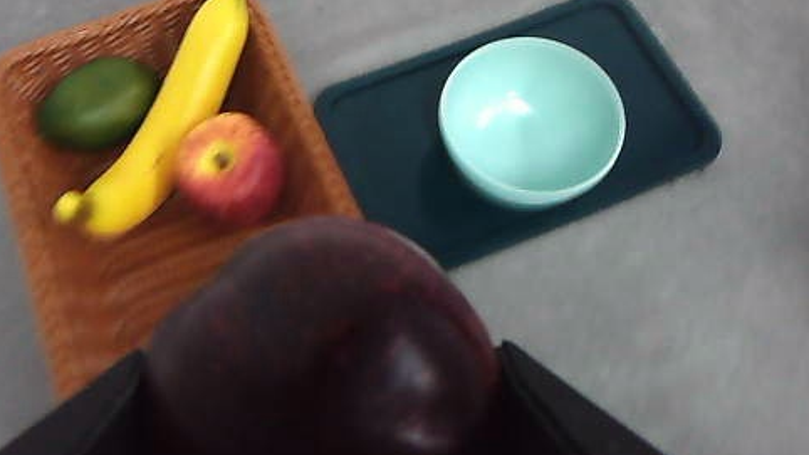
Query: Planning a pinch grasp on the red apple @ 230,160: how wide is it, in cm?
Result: Around 7.0 cm, I'd say.
